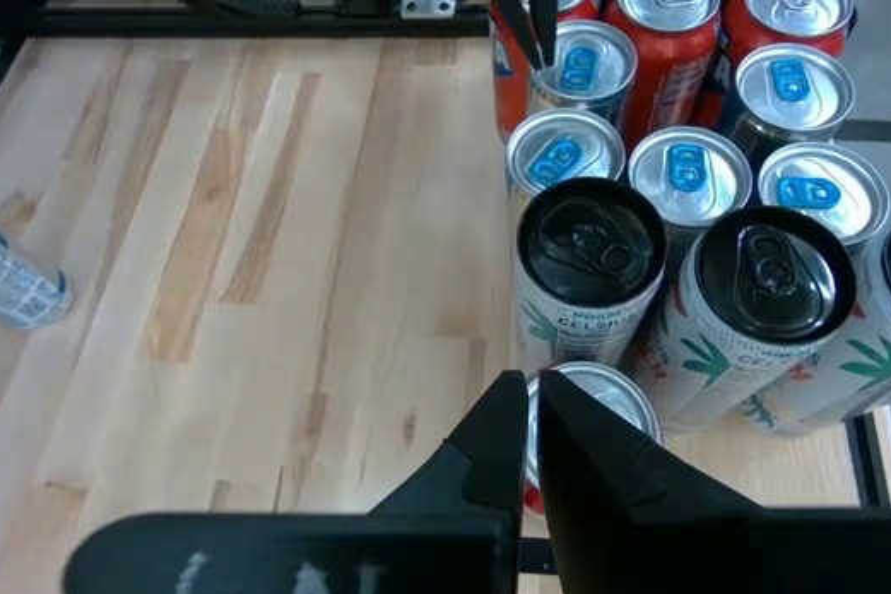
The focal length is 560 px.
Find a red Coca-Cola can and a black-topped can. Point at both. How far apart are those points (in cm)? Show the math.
Red Coca-Cola can: at (669, 26), depth: about 28.8 cm
Black-topped can: at (589, 238), depth: about 20.7 cm
Offset across the image: about 13.5 cm
Depth offset = 28.8 - 20.7 = 8.1 cm
Straight-line distance = sqrt(offset across the image^2 + depth offset^2) = sqrt(13.5^2 + 8.1^2) = 15.7 cm
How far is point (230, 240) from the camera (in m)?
0.454
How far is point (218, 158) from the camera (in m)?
0.490
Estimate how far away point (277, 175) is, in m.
0.478
